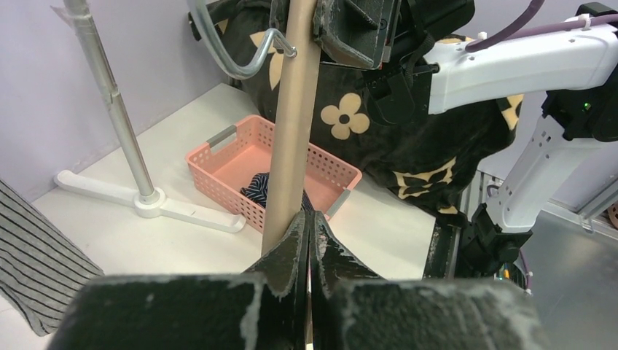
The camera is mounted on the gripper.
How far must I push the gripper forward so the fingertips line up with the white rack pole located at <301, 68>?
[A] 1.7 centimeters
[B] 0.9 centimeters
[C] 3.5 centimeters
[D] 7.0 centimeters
C
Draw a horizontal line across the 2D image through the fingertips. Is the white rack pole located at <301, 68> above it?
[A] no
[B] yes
B
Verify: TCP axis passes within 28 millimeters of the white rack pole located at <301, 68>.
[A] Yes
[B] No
B
